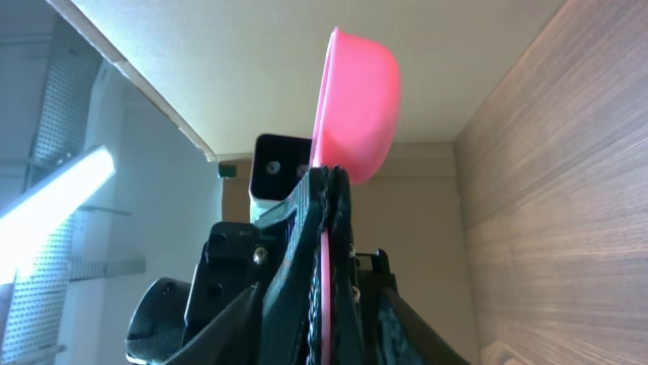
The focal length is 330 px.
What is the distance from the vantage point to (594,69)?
1.458 feet

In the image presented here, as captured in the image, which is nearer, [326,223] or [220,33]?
[326,223]

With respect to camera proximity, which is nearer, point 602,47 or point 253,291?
point 253,291

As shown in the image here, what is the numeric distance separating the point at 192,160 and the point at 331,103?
2.505m

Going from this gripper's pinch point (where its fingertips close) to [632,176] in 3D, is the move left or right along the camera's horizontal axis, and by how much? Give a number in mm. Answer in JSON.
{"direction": "right", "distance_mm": 377}

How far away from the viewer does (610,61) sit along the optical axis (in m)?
0.419

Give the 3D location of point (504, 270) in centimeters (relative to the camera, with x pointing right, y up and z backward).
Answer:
(40.8, -19.5, -72.3)

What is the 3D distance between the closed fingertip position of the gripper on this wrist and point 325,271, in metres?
0.009

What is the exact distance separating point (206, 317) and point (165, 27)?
54.8cm

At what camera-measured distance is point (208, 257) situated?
157 millimetres

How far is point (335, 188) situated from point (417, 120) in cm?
81.8

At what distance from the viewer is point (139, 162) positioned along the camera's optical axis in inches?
97.30

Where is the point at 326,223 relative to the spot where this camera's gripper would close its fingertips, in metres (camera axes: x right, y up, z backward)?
(0.002, 0.022, -0.003)

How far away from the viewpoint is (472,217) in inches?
35.27

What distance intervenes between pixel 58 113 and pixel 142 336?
92.79 inches

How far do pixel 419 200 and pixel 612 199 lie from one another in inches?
22.14

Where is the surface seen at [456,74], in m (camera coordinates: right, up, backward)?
(0.279, 0.221, -0.674)

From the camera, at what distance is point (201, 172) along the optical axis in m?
2.422

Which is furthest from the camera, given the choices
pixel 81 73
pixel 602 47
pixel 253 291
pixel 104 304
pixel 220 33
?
pixel 104 304

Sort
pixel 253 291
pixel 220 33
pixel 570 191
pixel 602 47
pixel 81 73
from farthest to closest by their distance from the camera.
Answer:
pixel 81 73
pixel 220 33
pixel 570 191
pixel 602 47
pixel 253 291

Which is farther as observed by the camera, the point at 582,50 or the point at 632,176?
the point at 582,50

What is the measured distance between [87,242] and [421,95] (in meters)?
2.316

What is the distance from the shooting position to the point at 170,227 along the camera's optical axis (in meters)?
2.373

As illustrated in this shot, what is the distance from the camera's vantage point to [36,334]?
1747 millimetres

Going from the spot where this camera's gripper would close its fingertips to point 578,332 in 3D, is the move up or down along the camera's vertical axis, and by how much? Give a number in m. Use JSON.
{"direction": "down", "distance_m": 0.194}

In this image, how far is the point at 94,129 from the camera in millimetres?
2229

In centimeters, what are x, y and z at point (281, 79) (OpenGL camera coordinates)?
(-8.0, 21.3, -68.4)
